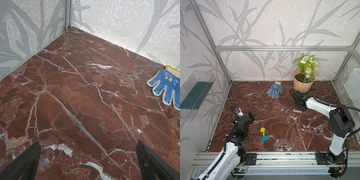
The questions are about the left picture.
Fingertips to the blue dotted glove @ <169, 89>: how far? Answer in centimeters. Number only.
41.5
